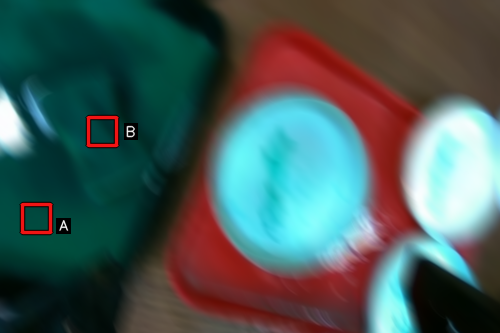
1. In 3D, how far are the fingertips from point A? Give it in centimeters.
23.5
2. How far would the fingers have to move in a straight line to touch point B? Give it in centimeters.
22.5
